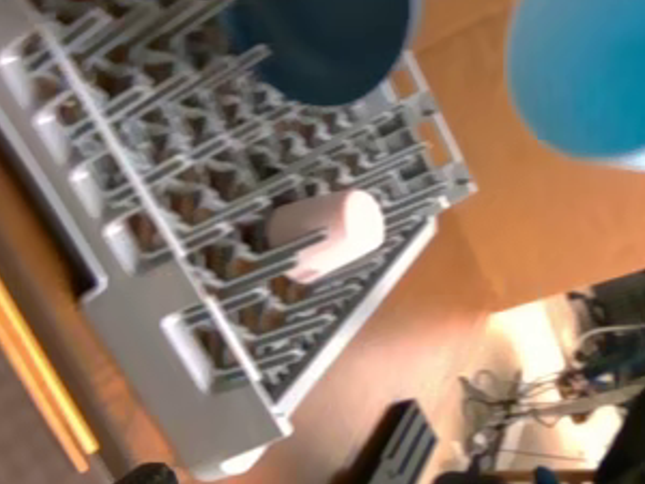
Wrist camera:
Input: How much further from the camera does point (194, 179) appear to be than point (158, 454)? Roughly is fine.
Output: Point (194, 179) is farther by 9 centimeters.
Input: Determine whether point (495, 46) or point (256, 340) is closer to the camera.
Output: Point (256, 340), by the look of it.
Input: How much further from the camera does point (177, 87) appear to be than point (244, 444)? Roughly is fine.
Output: 9 centimeters farther.
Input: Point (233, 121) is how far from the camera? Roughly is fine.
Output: About 64 centimeters from the camera.
